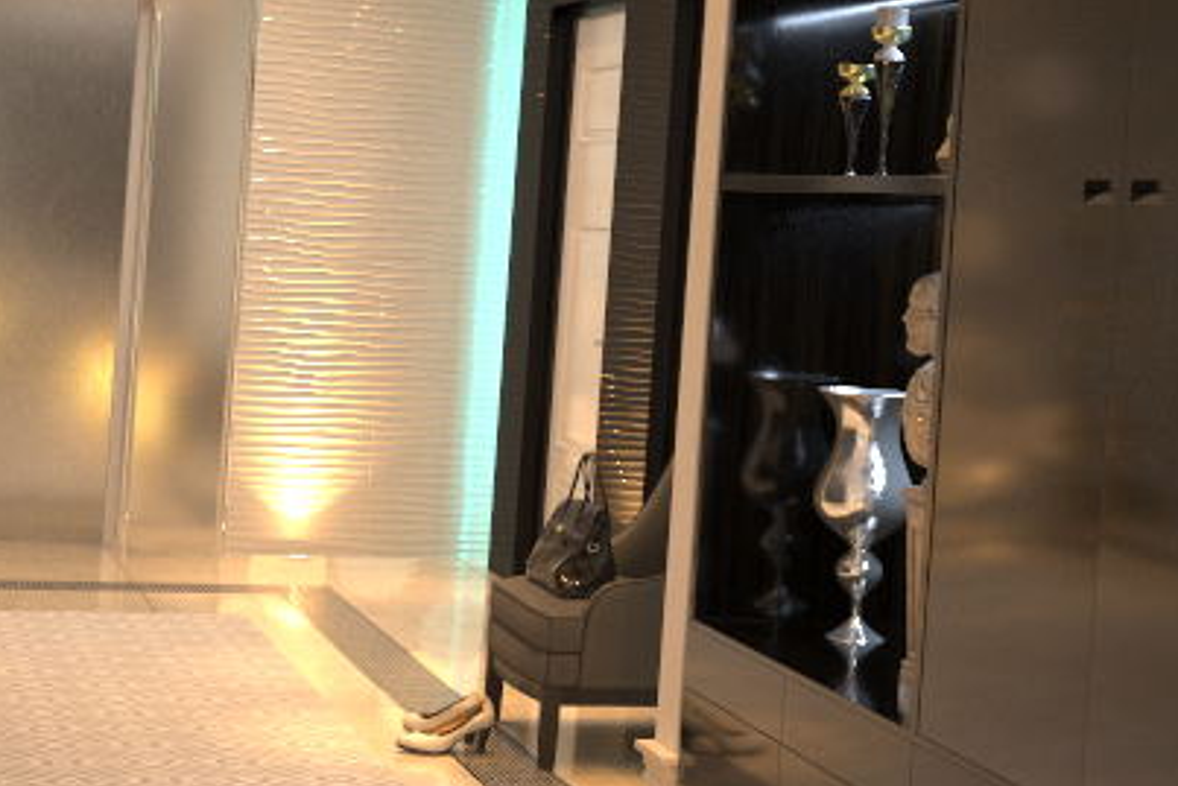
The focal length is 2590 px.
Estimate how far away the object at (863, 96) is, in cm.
529.0
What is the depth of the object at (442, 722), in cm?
616.8
